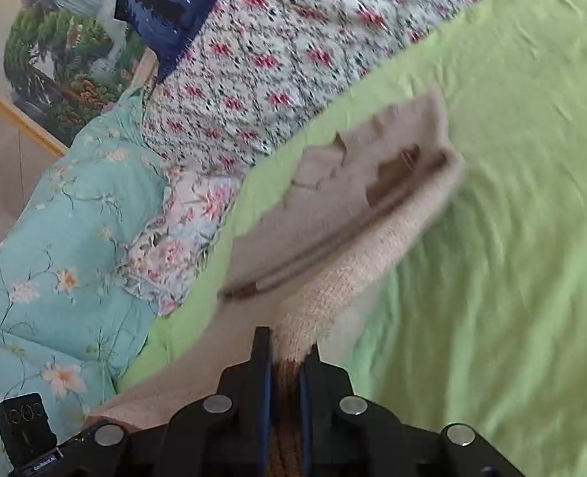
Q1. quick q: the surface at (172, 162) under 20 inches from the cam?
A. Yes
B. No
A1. B

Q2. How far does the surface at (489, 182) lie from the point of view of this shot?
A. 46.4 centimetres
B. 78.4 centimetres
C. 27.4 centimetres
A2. C

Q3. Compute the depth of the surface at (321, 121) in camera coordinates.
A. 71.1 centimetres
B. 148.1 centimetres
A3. A

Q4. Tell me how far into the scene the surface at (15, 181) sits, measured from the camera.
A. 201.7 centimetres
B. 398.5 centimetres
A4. A

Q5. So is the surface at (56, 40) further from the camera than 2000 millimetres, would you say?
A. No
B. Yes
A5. A

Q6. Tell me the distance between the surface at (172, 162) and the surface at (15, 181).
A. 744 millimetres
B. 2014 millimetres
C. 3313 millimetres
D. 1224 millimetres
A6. B

